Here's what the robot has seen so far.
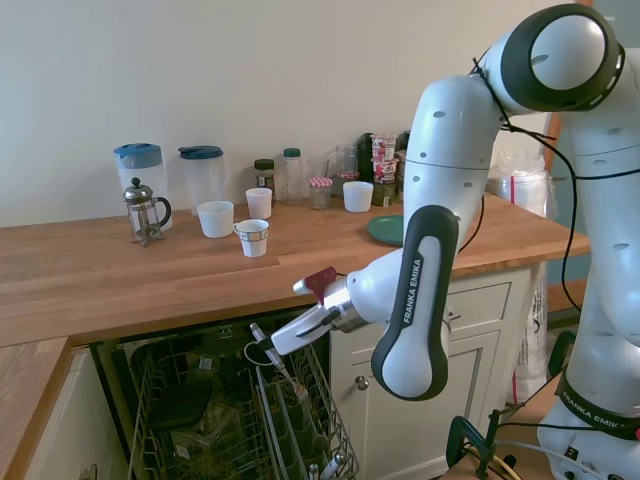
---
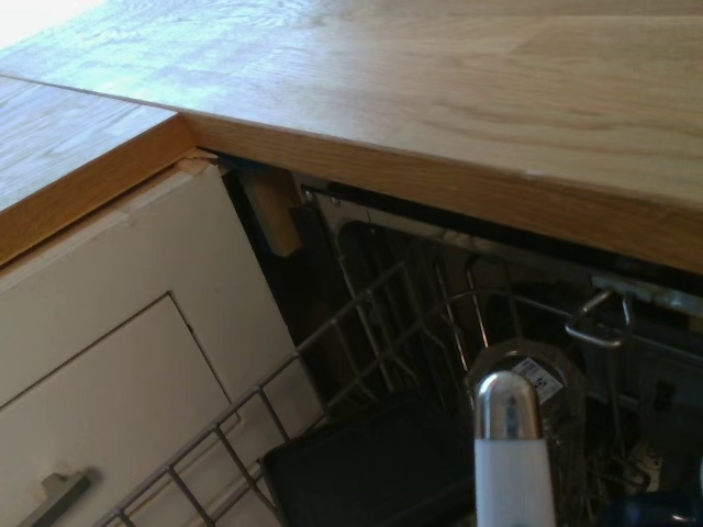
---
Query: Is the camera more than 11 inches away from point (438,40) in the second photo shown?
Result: Yes.
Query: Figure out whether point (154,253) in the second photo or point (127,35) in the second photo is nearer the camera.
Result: point (154,253) in the second photo
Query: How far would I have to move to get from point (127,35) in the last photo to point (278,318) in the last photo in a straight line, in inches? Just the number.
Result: 15.0
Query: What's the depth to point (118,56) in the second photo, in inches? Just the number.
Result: 24.1
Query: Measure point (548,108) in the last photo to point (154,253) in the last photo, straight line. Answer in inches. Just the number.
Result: 10.0
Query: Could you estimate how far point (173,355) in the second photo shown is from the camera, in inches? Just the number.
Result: 17.4
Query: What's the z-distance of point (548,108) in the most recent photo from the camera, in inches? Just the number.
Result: 11.1
